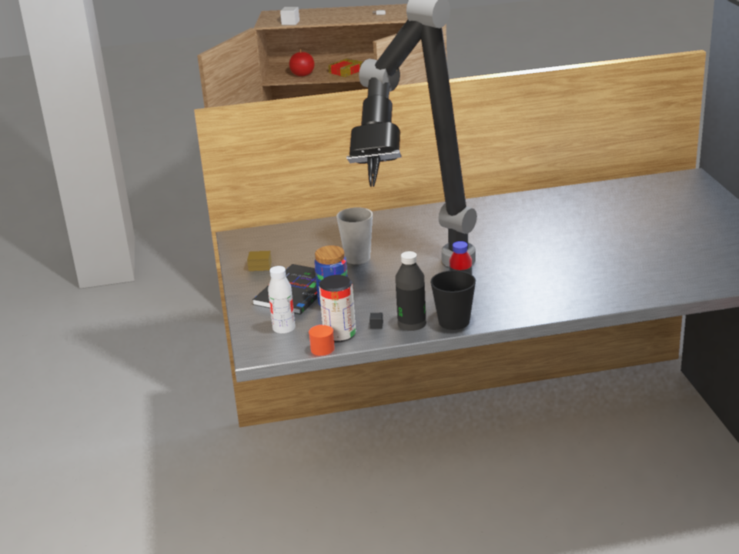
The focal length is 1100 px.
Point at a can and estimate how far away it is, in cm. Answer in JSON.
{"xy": [338, 306], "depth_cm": 217.7}
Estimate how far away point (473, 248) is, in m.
2.466
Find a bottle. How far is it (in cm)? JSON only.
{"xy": [410, 294], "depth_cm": 219.8}
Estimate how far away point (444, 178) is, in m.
2.362
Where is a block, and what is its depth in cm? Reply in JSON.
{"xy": [259, 261], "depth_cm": 249.6}
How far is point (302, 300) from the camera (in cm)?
235.0
